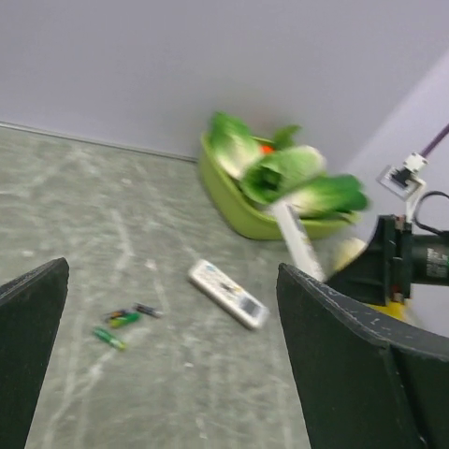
The actual length of the slim white remote control is close to 13.6 centimeters.
The green bowl sits 67.6 centimeters from the camera.
